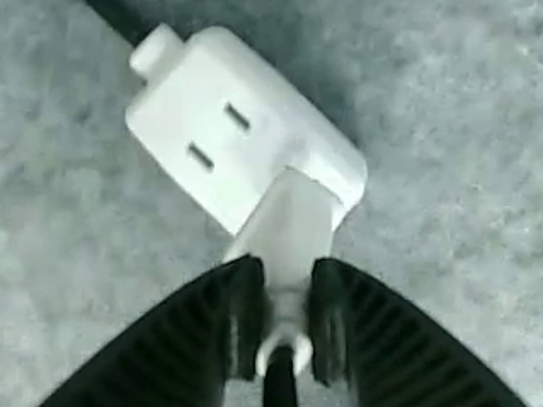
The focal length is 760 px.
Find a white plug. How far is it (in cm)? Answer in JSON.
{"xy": [218, 118], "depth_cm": 16.1}
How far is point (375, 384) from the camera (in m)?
0.10
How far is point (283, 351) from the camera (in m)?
0.11
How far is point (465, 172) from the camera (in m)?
0.18
